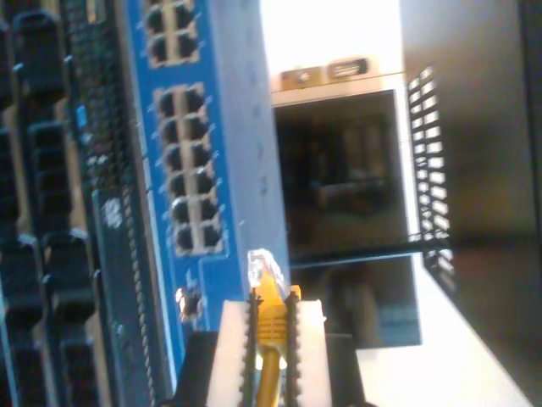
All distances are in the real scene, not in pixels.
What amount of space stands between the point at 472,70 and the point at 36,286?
0.299 meters

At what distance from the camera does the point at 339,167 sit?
255.3 cm

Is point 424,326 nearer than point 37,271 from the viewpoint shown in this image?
No

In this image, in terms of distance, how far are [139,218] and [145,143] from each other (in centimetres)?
3.9

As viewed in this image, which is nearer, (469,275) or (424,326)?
(469,275)

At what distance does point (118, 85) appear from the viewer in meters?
0.262

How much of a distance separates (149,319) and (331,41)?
87.41 inches

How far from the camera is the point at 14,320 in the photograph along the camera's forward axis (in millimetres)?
274

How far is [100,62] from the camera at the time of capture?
0.262 meters

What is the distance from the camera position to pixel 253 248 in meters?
0.312

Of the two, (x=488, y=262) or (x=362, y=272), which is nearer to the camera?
(x=488, y=262)

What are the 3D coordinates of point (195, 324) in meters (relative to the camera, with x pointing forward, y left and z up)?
(0.279, 0.044, -0.066)

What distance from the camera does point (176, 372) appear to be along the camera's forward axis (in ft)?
0.915

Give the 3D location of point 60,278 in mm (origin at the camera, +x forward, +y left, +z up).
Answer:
(272, 113, -40)

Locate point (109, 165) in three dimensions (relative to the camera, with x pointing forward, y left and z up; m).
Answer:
(0.265, 0.086, 0.018)

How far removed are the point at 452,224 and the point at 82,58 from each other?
1.124ft

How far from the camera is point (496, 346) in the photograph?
0.372 meters

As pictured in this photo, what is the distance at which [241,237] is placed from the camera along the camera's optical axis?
0.923 feet

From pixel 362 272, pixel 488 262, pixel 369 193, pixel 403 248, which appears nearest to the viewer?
pixel 488 262

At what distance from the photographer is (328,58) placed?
7.686ft

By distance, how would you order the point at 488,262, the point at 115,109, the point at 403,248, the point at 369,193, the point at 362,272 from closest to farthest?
the point at 115,109, the point at 488,262, the point at 403,248, the point at 369,193, the point at 362,272

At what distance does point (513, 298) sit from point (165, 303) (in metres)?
0.211

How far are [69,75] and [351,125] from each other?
2300mm
